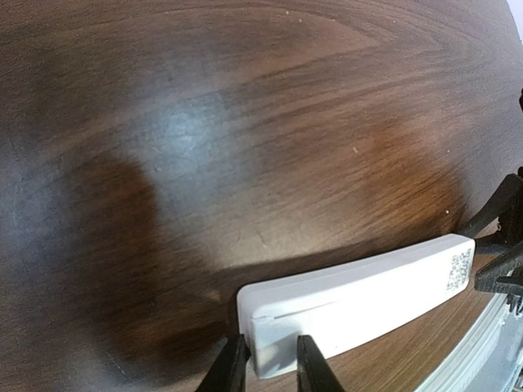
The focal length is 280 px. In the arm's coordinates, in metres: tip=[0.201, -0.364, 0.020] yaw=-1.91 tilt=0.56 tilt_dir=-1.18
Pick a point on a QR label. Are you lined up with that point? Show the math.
QR label: pixel (460, 265)
Spot straight below the gripper: (271, 346)
Error right in the image ≈ 0.120 m
Error up in the image ≈ 0.015 m
Image right, in the arm's axes = (cos(yaw), sin(yaw)) = (cos(-1.91), sin(-1.91)) = (-0.333, -0.943)
Image up, in the arm's axes = (-sin(yaw), cos(yaw)) = (0.943, -0.333)
Move = error right · image right + error up · image up = 0.120 · (-0.333, -0.943) + 0.015 · (0.943, -0.333) = (-0.026, -0.118) m
Goal = tip + move = (0.201, -0.364) + (-0.026, -0.118) = (0.175, -0.482) m
Length of the move = √((-0.026)² + (-0.118)²) = 0.121 m
Lined up (within 0.02 m)? 0.121 ≥ 0.02, so no
